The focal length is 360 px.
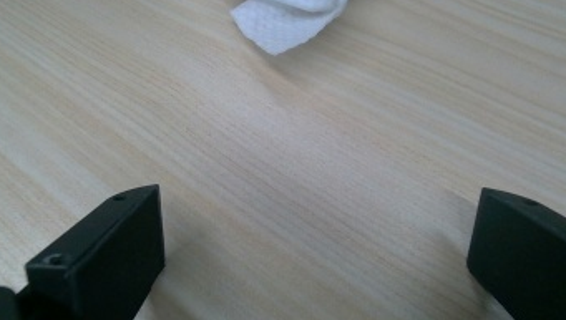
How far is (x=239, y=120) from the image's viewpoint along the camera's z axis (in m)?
0.124

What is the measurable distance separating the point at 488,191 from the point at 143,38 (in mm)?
131

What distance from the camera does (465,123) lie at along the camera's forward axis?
0.125 meters

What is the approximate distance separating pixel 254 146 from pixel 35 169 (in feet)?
0.230

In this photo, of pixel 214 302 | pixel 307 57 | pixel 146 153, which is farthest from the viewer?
pixel 307 57

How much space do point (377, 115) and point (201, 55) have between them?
70 millimetres

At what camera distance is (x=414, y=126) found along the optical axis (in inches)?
4.86

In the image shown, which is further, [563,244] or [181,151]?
[181,151]

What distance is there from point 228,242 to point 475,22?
0.133m

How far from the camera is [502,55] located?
141 mm

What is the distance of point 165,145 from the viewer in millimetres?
119

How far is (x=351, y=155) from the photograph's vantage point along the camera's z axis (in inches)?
4.63

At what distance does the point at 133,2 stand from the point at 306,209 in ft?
0.385

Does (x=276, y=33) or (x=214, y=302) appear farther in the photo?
(x=276, y=33)

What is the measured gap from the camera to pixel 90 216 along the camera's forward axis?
6.9 centimetres

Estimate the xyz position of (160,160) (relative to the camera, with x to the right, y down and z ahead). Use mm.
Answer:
(-40, 0, 116)

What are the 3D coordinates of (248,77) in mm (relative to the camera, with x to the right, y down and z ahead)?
(-13, -30, 134)

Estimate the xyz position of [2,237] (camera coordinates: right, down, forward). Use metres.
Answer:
(-0.081, 0.023, 0.102)

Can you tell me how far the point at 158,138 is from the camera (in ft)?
0.394

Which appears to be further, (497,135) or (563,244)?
(497,135)

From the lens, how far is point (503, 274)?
0.254 ft

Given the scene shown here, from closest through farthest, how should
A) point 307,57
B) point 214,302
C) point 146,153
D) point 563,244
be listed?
point 563,244
point 214,302
point 146,153
point 307,57

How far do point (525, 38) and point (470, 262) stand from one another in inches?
3.97
